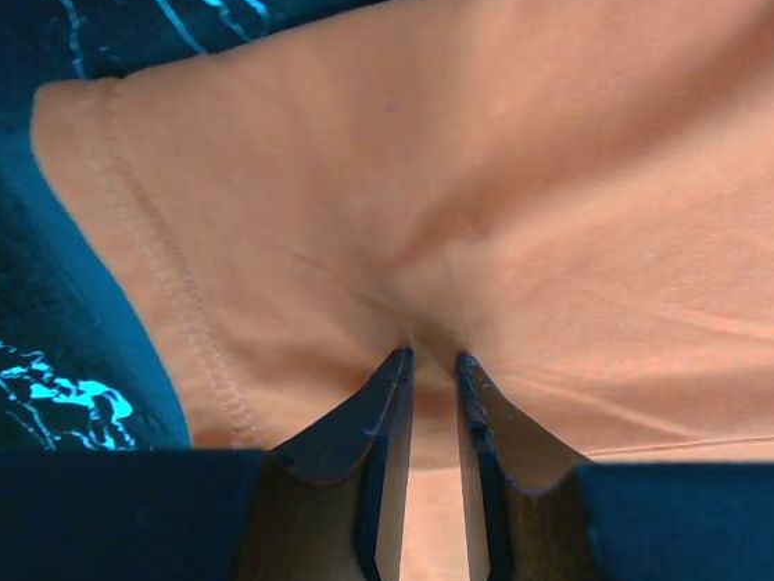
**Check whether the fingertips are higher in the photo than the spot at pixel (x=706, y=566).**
yes

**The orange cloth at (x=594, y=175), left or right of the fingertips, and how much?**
right by 3.7 cm

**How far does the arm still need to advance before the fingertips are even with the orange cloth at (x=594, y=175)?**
2.0 cm

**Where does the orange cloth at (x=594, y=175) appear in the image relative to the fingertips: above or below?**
above

